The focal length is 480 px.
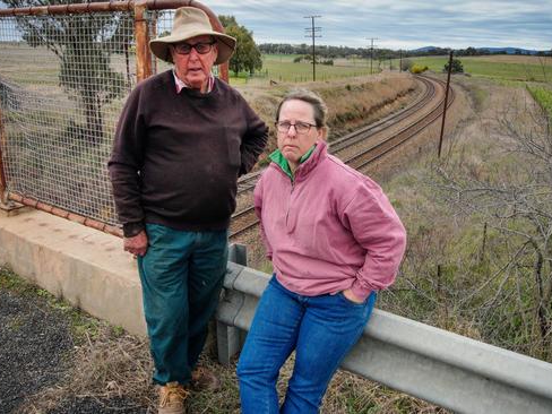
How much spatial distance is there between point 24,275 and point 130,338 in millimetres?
1556

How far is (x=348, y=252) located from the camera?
2283 millimetres

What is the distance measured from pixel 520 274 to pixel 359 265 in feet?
12.0

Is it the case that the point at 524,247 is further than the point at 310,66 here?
No

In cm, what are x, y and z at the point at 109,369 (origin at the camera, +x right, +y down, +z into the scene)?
(-109, 106, 314)

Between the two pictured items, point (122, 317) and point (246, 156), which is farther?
point (122, 317)

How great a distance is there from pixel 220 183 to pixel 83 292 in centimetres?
190

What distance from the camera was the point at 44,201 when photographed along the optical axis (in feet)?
14.6

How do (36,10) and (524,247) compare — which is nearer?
(36,10)

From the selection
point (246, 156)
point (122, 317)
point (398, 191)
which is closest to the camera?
point (246, 156)

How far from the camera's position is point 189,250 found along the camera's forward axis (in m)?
2.69

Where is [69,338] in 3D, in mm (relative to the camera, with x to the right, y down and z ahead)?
(-1533, 979, 3554)

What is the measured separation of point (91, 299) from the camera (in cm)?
380

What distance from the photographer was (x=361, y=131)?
25.1m

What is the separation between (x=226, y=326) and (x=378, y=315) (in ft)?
3.94

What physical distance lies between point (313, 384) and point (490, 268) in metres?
5.07

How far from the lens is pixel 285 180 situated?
96.3 inches

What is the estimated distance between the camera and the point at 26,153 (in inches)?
180

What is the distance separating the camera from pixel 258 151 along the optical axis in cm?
303

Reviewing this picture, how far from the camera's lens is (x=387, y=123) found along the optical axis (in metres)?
28.6

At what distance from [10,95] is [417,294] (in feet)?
15.8

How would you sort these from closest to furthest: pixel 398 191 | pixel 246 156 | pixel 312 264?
pixel 312 264, pixel 246 156, pixel 398 191

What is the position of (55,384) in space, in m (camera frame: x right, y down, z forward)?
(-1.41, 1.14, 3.08)
